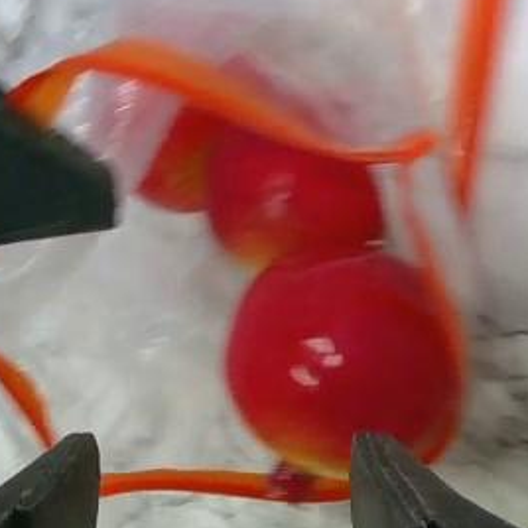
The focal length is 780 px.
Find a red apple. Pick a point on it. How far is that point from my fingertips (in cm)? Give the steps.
Where the fingertips would meet: pixel (224, 445), depth ≈ 14.9 cm
Red apple: pixel (337, 355), depth ≈ 21.5 cm
Ahead = object depth - fingertip depth = 21.5 - 14.9 = 6.6 cm
Right of the fingertips ≈ 2.8 cm
Down from the fingertips ≈ -1.7 cm
Total distance = √(ahead² + right² + down²) = √(6.6² + 2.8² + (-1.7)²) = 7.4 cm
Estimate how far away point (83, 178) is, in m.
0.198
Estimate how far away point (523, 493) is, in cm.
28.7
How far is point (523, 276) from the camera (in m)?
0.292
